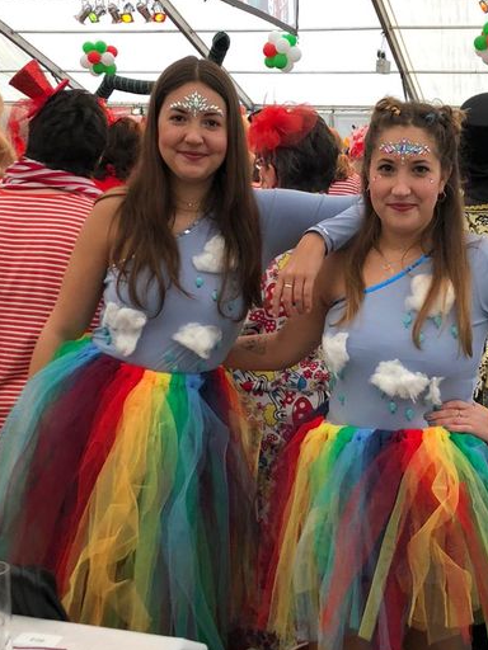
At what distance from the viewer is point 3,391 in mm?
2656

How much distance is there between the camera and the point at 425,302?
198cm

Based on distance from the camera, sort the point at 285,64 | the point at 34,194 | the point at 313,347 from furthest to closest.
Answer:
the point at 285,64
the point at 34,194
the point at 313,347

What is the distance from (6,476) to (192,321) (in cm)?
53

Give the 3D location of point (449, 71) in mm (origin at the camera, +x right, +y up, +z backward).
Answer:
(3380, 4171, -15981)

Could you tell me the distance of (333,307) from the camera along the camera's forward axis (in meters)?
2.09

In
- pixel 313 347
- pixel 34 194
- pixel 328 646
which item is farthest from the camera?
pixel 34 194

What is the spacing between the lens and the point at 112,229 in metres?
2.25

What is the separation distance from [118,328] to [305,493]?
1.89 feet

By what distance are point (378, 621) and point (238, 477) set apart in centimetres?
49

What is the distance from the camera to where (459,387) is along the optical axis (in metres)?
2.03

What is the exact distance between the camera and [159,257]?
219 cm

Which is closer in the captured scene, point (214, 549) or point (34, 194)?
point (214, 549)

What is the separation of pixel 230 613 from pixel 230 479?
0.30 metres

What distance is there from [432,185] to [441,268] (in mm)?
171

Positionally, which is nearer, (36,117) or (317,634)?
(317,634)

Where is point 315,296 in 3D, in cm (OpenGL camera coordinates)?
(16, 6, -214)

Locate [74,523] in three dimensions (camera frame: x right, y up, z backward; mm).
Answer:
(-366, -431, -2141)

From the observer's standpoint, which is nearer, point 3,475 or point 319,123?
point 3,475

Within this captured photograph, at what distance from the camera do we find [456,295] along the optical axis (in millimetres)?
1983

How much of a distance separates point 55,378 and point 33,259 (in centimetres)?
49

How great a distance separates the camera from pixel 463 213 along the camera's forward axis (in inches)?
81.8

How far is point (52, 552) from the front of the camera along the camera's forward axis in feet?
7.02
